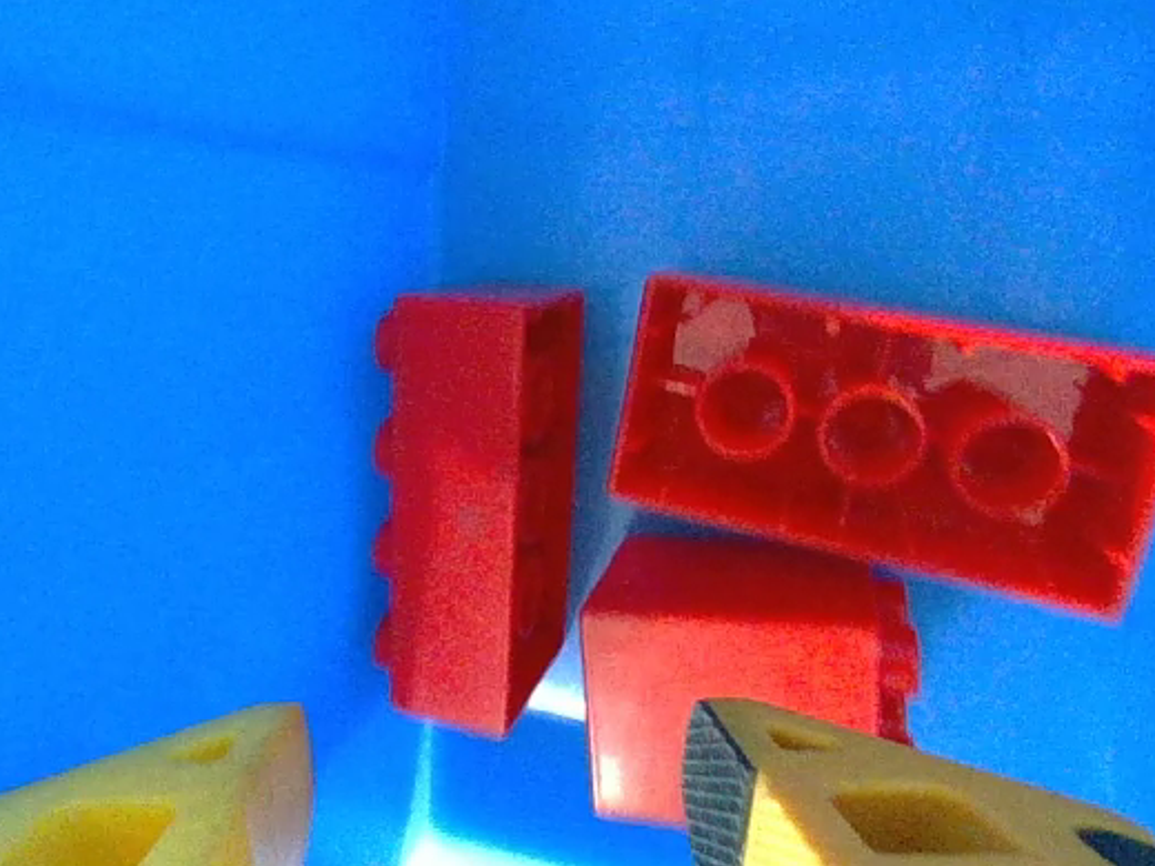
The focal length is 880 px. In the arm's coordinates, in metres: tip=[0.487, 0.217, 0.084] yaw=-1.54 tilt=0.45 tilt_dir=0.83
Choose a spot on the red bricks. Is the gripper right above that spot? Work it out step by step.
Red bricks: at (896, 440)
Spot straight below the gripper: (570, 639)
Error right in the picture ≈ 0.042 m
Error up in the picture ≈ 0.027 m
Picture right, in the arm's axes = (cos(yaw), sin(yaw)) = (cos(-1.54), sin(-1.54)) = (0.031, -1.000)
Picture up, in the arm's axes = (-sin(yaw), cos(yaw)) = (1.000, 0.031)
Move = error right × picture right + error up × picture up = 0.042 × (0.031, -1.000) + 0.027 × (1.000, 0.031) = (0.028, -0.041) m
Goal = tip + move = (0.487, 0.217) + (0.028, -0.041) = (0.515, 0.176) m
Length of the move = √(0.028² + (-0.041)²) = 0.050 m
Lined up (within 0.02 m)? 0.050 ≥ 0.02, so no
